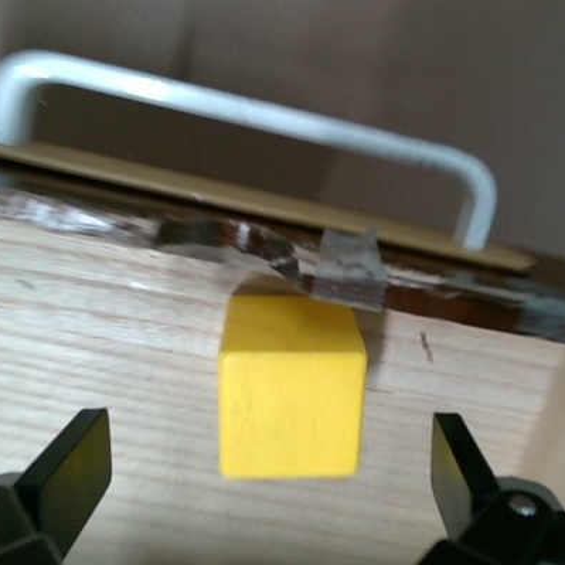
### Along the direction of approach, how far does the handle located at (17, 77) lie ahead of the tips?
1.7 centimeters

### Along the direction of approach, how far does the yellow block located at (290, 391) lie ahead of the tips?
1.9 centimeters

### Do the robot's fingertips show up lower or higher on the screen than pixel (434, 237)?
Lower

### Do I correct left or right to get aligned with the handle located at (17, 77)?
Left

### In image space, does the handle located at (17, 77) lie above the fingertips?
Yes

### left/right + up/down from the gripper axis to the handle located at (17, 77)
Left: 8.0 centimeters and up: 10.5 centimeters

